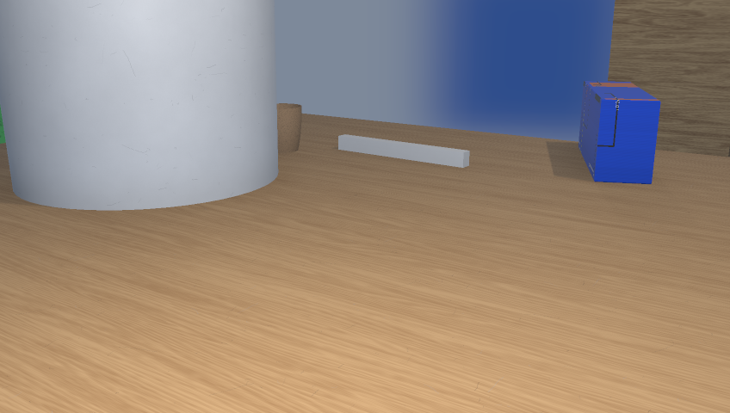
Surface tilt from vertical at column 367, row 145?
around 0 deg
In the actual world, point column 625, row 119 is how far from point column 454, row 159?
around 176 millimetres
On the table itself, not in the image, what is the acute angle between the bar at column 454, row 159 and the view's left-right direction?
around 37 deg
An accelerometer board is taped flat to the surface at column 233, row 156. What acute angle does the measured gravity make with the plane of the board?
around 1 deg
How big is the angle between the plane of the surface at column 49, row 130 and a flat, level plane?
around 89 deg
